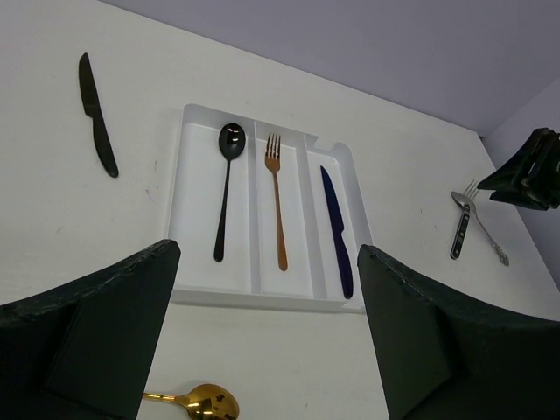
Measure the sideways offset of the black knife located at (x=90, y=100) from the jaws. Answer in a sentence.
The TCP must translate sideways to align with the black knife located at (x=90, y=100), by 0.241 m to the left.
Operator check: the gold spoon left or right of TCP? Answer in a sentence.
To reach the gold spoon, the hand has to go left.
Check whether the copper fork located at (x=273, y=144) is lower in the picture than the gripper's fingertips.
No.
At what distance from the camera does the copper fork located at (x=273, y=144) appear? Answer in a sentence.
The distance between the camera and the copper fork located at (x=273, y=144) comes out to 0.515 m.
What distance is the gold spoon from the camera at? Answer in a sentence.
From where the picture was taken, the gold spoon is about 0.302 m away.
